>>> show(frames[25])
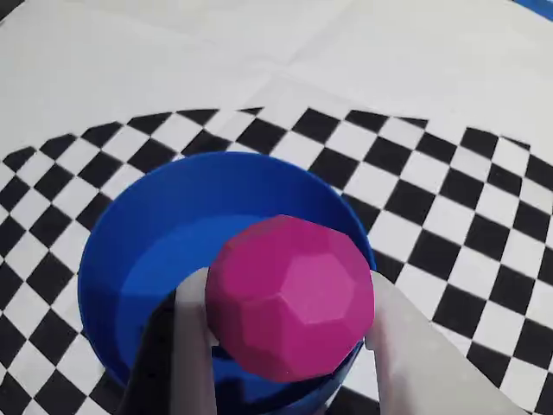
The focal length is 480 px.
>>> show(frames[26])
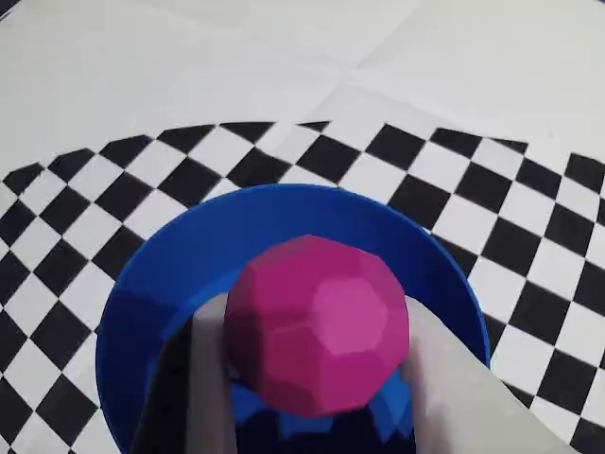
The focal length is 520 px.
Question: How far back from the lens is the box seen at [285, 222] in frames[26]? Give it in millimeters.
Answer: 163 mm

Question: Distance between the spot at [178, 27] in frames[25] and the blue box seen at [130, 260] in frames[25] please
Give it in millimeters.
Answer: 188 mm

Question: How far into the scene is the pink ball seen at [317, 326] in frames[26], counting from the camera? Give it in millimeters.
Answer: 86 mm

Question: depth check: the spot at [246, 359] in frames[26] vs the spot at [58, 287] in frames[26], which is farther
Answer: the spot at [58, 287] in frames[26]

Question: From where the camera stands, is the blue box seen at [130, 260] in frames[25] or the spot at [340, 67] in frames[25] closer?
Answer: the blue box seen at [130, 260] in frames[25]

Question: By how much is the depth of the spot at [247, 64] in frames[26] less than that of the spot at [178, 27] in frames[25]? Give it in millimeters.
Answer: 55 mm

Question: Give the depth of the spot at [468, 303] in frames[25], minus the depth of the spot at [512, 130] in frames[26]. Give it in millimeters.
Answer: -38 mm

